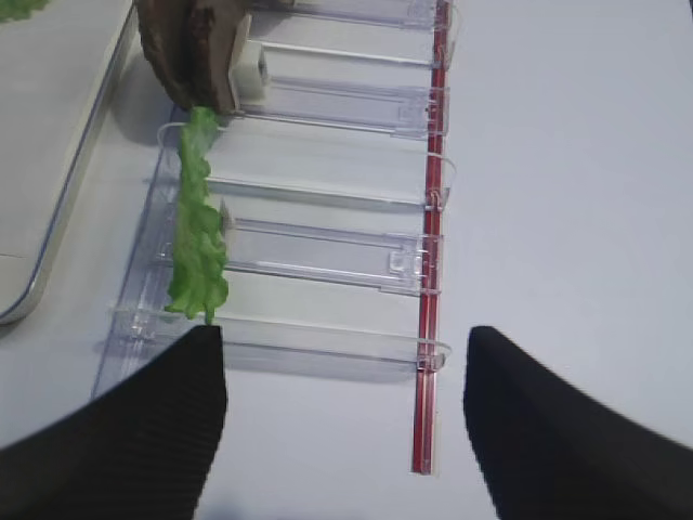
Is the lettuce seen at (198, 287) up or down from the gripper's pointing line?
down
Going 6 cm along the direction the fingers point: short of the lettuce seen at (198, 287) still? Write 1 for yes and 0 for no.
1
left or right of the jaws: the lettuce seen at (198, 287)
left
